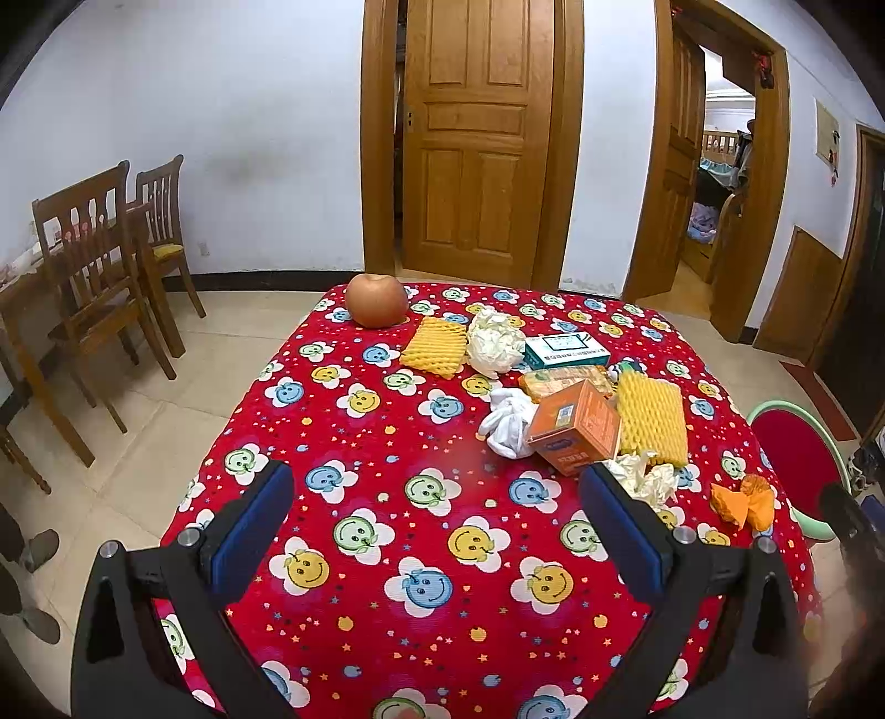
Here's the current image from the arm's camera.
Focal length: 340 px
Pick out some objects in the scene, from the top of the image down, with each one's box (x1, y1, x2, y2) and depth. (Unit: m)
- wooden door: [403, 0, 554, 287]; 1.429 m
- brown round fruit: [345, 274, 408, 329]; 0.381 m
- crumpled white paper: [466, 307, 525, 379]; 0.317 m
- teal and white box: [524, 332, 611, 370]; 0.334 m
- yellow snack package: [519, 365, 615, 403]; 0.294 m
- orange cardboard box: [528, 380, 621, 476]; 0.193 m
- crumpled white paper: [478, 388, 538, 459]; 0.223 m
- crumpled white paper: [604, 452, 678, 510]; 0.171 m

